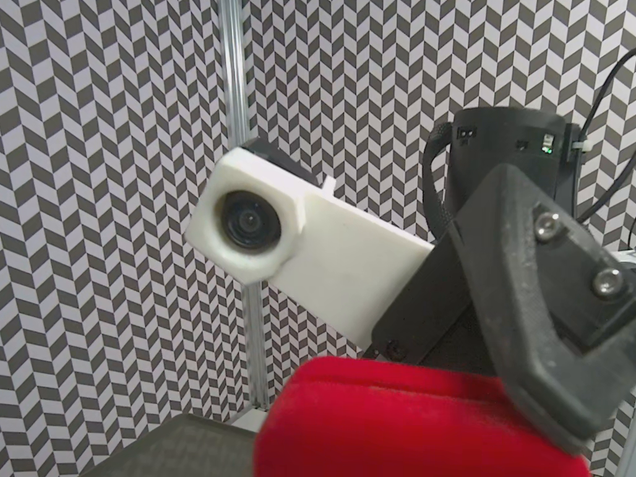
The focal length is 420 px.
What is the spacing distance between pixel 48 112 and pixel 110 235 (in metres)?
0.163

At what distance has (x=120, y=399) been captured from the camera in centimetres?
69.8

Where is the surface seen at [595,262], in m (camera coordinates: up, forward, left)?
(-0.005, 0.083, -0.061)

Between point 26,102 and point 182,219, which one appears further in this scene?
point 182,219

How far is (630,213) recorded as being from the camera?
0.610 m

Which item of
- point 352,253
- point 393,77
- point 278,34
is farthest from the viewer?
point 278,34

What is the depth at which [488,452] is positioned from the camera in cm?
5.8

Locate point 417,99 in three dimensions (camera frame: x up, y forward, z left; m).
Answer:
(0.220, 0.744, -0.180)

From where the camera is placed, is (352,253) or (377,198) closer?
(352,253)

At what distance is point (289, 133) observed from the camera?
864mm

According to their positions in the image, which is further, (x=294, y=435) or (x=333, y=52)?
(x=333, y=52)

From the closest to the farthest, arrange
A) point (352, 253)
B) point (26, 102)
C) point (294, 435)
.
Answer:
point (294, 435) → point (352, 253) → point (26, 102)

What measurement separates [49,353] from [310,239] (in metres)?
0.607

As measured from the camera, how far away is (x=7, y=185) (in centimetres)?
57.5

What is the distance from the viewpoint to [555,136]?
0.200 meters

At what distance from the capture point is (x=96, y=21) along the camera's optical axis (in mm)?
662

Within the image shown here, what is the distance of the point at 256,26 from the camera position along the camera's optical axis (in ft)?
2.838

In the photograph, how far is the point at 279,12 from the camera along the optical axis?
0.841 meters

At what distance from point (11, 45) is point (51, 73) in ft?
0.140

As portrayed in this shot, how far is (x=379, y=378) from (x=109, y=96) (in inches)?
27.85

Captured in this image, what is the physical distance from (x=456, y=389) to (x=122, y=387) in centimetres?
74.9

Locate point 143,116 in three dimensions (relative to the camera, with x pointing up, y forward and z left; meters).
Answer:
(0.167, 0.727, 0.261)

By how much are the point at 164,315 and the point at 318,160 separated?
1.284 feet
